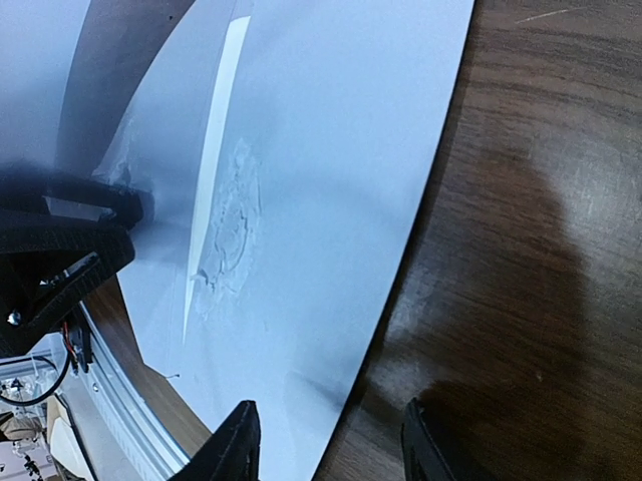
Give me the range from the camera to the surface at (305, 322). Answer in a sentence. The range from the camera to the surface at (305, 322) is 11.4 centimeters.
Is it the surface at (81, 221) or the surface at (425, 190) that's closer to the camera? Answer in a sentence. Between the surface at (425, 190) and the surface at (81, 221), the nearer to the camera turns out to be the surface at (425, 190).
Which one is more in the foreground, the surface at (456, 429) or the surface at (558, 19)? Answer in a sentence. Of the surface at (456, 429) and the surface at (558, 19), the lower depth value goes to the surface at (558, 19).
